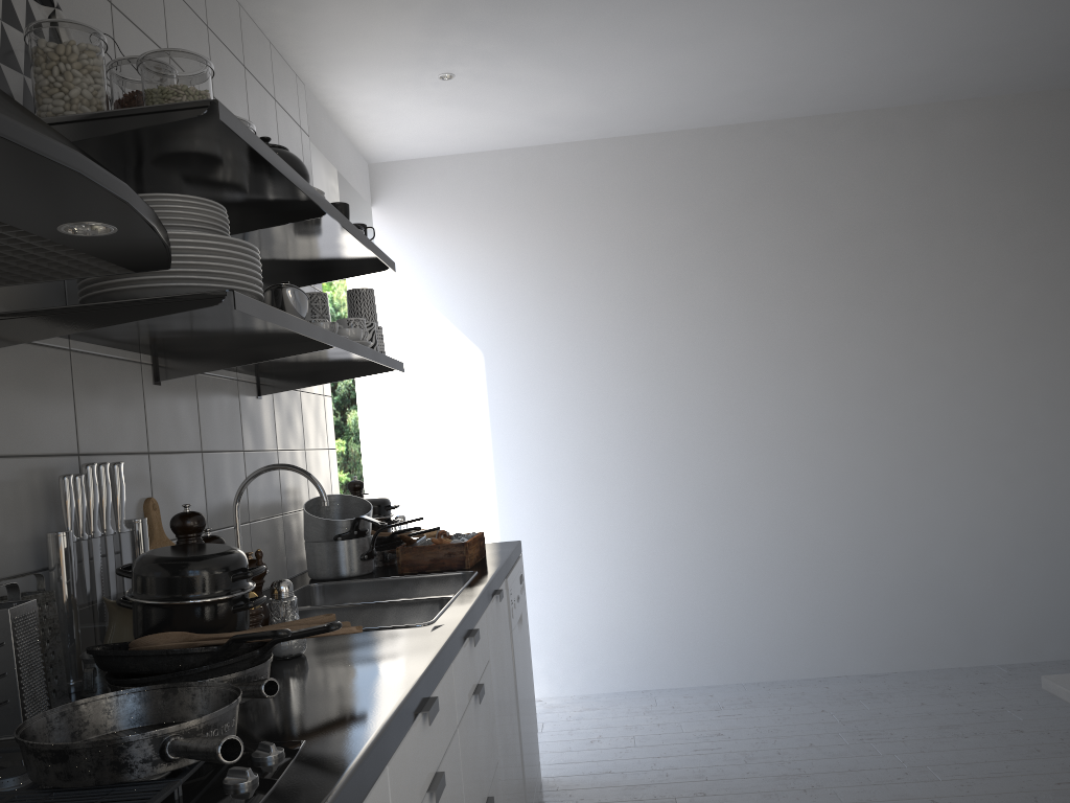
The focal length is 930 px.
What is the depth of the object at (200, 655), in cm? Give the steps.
Endpoints: (87, 649), (289, 632)
Actual size ~ 29.6 cm
Size in pixels = sqrt((289 - 87)**2 + (649 - 632)**2) = 203 px
Distance = focal length * actual size / size in pixels = 930 * 29.6 / 203 = 135.6 cm
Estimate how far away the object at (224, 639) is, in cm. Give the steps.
Endpoints: (129, 646), (360, 627)
Actual size ~ 33.9 cm
Size in pixels = sqrt((360 - 129)**2 + (646 - 627)**2) = 232 px
Distance = focal length * actual size / size in pixels = 930 * 33.9 / 232 = 135.9 cm
